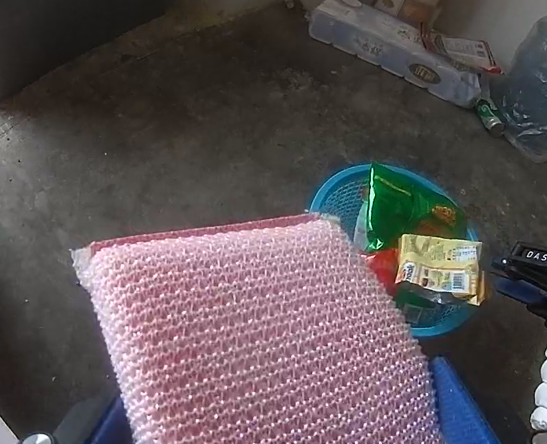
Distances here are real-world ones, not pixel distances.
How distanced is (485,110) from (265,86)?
61.3 centimetres

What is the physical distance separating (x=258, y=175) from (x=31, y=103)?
547mm

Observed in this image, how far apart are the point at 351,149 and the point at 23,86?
77.4 centimetres

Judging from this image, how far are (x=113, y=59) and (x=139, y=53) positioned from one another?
66 millimetres

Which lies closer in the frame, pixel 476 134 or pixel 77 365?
pixel 77 365

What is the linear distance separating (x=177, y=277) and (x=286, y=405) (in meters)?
0.040

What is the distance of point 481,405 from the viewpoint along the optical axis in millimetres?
82

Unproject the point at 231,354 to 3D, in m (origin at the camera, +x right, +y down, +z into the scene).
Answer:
(-0.010, 0.030, 0.092)

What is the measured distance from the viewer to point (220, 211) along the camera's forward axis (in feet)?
2.469

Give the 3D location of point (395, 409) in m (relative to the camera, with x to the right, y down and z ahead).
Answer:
(0.030, 0.047, 0.095)

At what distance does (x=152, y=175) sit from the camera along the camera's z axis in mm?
767

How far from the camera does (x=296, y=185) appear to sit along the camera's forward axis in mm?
816

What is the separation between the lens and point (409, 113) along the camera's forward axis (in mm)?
1019

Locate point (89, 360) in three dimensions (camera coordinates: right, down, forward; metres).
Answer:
(-0.280, 0.203, 0.570)

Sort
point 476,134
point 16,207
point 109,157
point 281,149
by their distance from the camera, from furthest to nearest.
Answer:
point 476,134
point 281,149
point 109,157
point 16,207

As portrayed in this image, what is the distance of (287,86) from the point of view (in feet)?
3.210

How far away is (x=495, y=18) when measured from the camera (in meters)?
1.088

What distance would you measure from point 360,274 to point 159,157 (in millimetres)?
728

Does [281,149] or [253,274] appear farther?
[281,149]

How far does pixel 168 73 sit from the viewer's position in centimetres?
93.1

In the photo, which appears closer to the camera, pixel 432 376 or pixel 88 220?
pixel 432 376

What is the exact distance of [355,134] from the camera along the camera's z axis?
929 mm

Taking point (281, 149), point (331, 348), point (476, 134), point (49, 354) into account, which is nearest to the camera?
point (331, 348)
